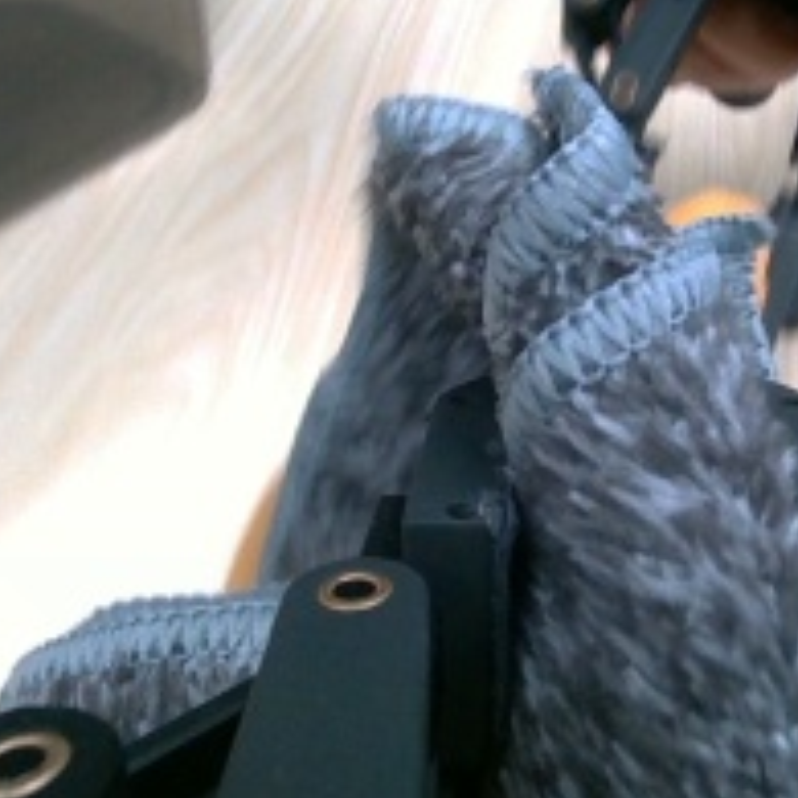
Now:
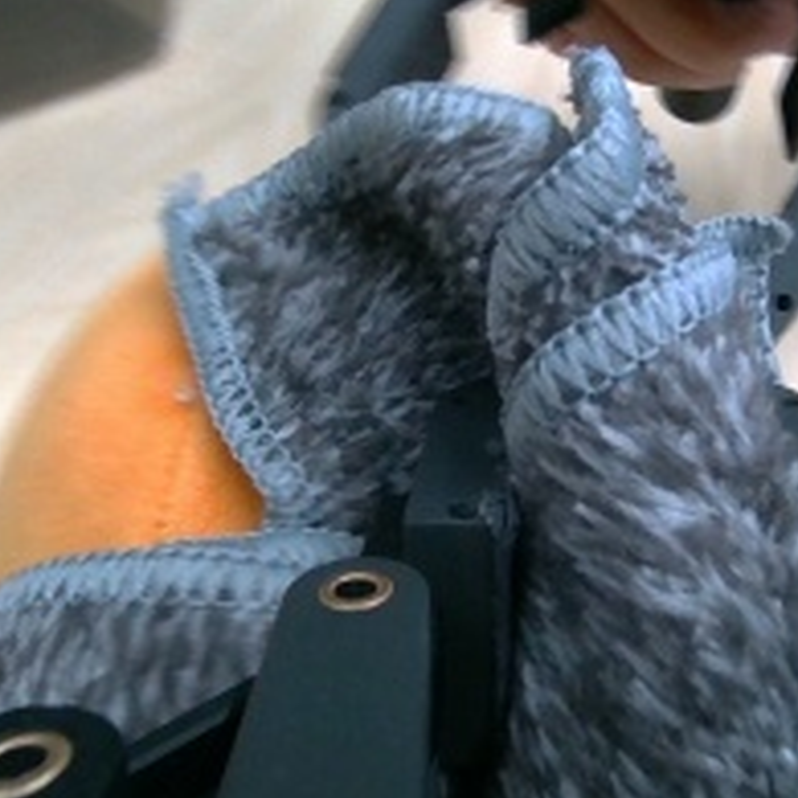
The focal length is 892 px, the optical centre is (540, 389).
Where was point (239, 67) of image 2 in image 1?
[275, 98]
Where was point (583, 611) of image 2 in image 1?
moved
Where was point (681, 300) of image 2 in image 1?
moved
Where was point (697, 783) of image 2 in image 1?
moved
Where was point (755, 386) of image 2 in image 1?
moved
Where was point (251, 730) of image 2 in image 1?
on the gripper
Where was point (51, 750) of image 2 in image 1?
on the gripper
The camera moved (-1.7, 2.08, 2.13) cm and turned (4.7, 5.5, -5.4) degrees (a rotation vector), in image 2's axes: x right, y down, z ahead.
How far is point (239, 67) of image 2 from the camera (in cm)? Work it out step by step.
Same point in image 1: (275, 98)
Lens distortion: small
Corrected for the turn = (275, 98) rotated by (-4.7, -5.5, 5.4) degrees = (213, 141)
Shift in y = 141 − 67 = 74 px
Pixels from centre = 141 − 389 = -248 px
Depth = (focal length × move down − pixels from centre × move ahead) / shift = (892 × 2.08 − (-248) × 2.13) / 74 = (1855.36 − (-528.24)) / 74 = 2383.6 / 74 = 32.2 cm
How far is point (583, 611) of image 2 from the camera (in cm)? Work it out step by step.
Same point in image 1: it moved, so can't triangulate
Estimated depth ≈ 7.3 cm
